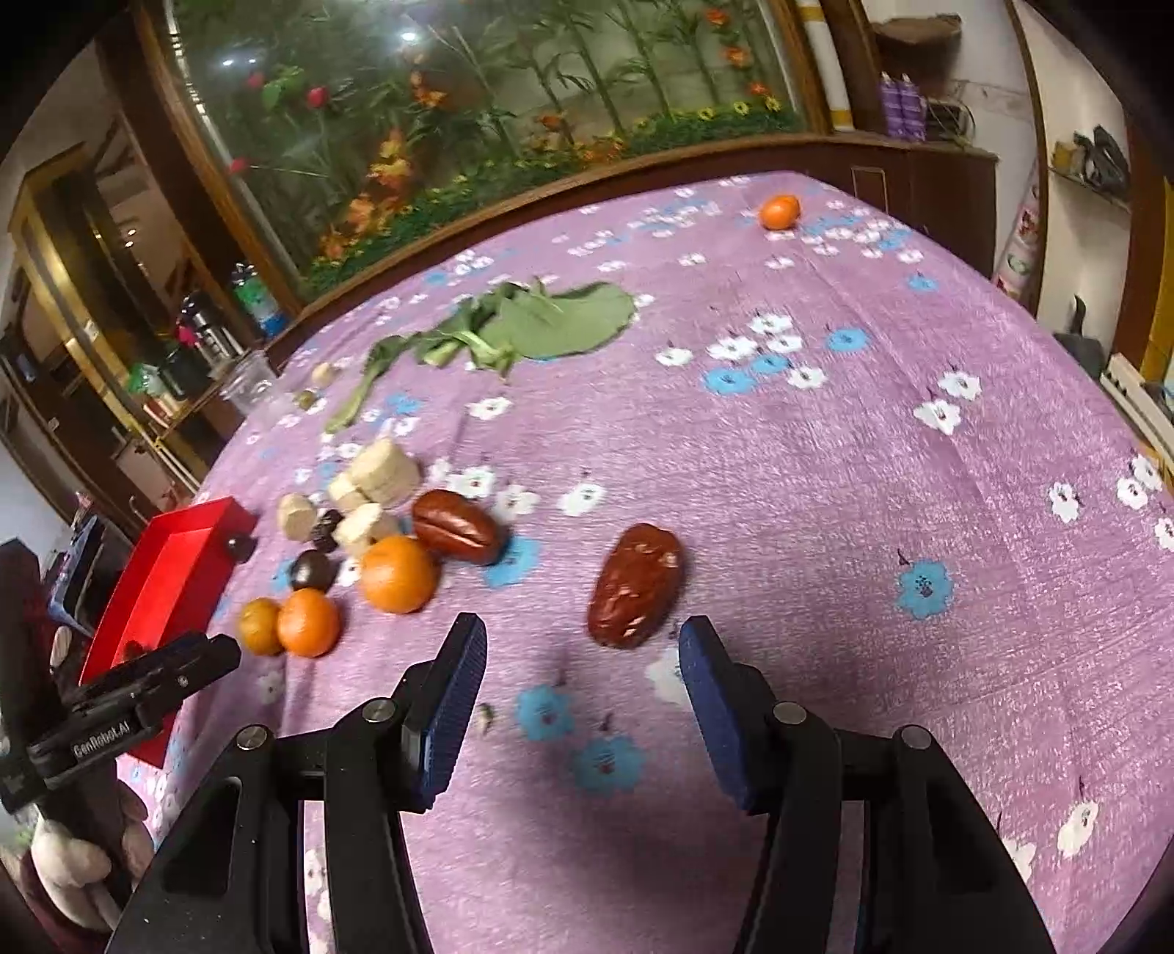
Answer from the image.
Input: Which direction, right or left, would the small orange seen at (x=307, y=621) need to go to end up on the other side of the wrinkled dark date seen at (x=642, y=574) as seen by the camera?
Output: right
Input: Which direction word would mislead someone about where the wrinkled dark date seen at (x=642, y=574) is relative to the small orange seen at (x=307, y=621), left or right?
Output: left
